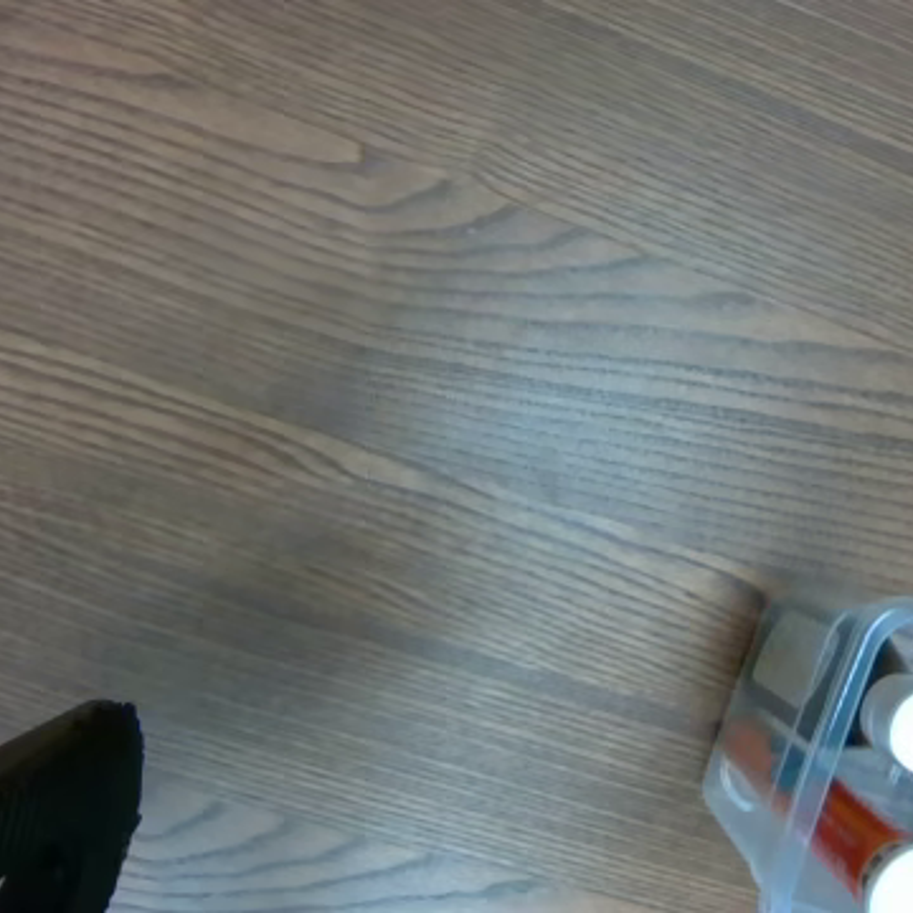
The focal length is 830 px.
Is the target, the white cap at pixel <909, 708>, left or right of where the fingers are?
=> right
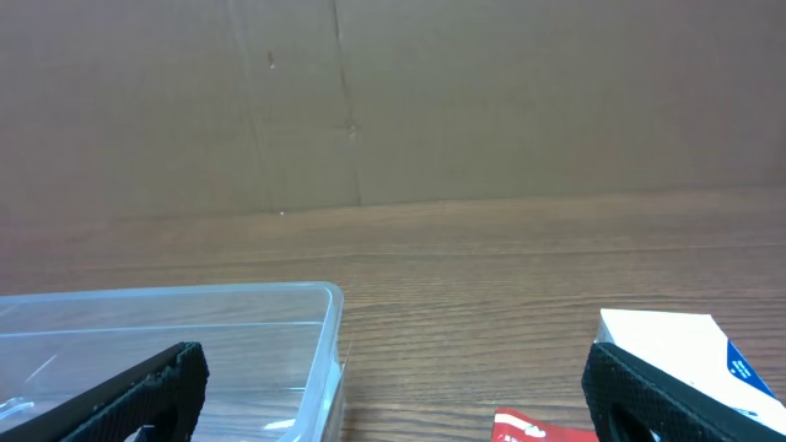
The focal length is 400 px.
Is the target, the container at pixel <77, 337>, left or right of where the fingers are?
=> left
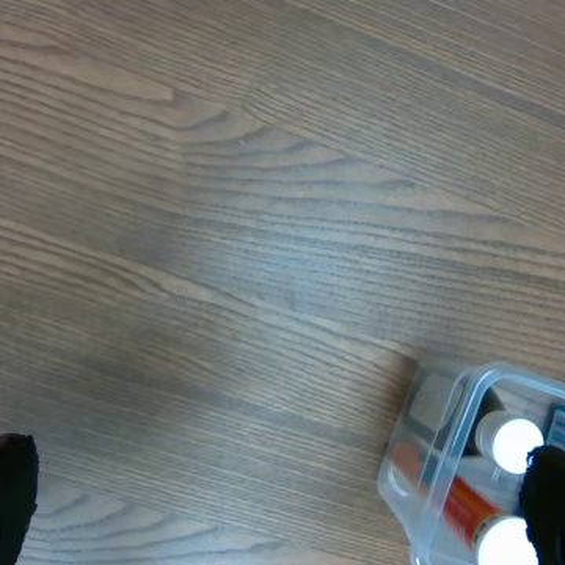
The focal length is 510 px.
Is the target, the white cap at pixel <507, 433>, left or right of where the fingers are?
=> right
